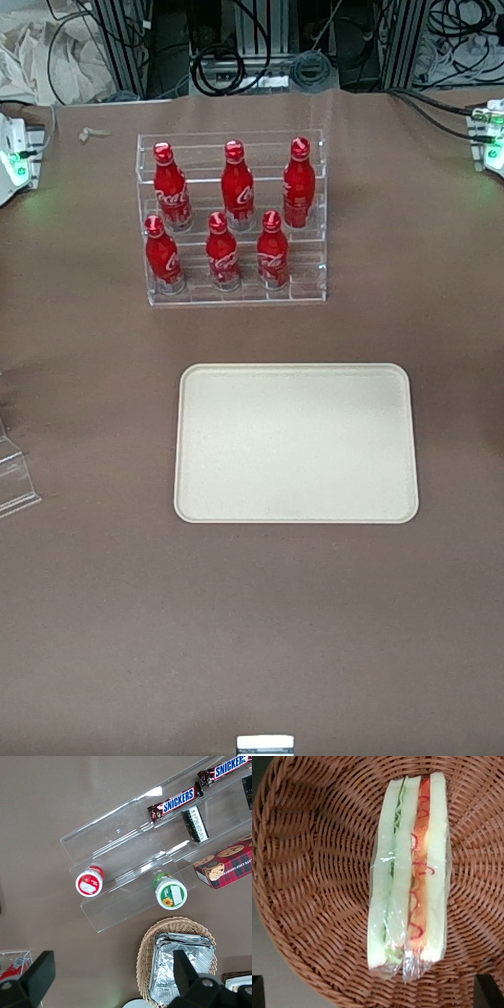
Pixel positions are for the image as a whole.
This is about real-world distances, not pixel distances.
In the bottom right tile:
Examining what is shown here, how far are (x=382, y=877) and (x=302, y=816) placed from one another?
0.377 ft

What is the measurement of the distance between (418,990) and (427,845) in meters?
0.16

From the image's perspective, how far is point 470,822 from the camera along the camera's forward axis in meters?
0.29

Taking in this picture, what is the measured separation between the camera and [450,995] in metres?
0.33

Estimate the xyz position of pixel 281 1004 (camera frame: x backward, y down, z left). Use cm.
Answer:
(-41.7, 13.6, 10.5)

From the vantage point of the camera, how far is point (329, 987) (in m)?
0.33

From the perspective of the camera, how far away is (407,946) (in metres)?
0.22

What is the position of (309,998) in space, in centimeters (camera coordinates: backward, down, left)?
(-40.7, 12.6, 7.3)

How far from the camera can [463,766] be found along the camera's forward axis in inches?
11.32

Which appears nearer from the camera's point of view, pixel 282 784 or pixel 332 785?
pixel 282 784

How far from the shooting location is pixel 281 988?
1.347ft

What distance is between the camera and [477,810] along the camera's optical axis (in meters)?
0.29

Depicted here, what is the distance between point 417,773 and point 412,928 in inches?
5.45

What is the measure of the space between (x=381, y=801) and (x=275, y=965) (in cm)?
21.8

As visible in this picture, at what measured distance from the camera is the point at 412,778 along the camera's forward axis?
284mm

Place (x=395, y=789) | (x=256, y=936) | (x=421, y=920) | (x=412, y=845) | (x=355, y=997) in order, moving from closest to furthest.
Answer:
1. (x=421, y=920)
2. (x=412, y=845)
3. (x=395, y=789)
4. (x=355, y=997)
5. (x=256, y=936)

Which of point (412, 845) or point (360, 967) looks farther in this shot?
point (360, 967)
